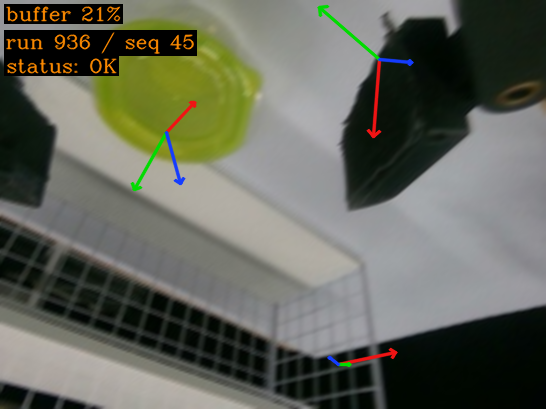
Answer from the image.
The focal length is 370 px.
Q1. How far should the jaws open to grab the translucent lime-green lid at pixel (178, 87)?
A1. That'd be about 10.3 centimetres.

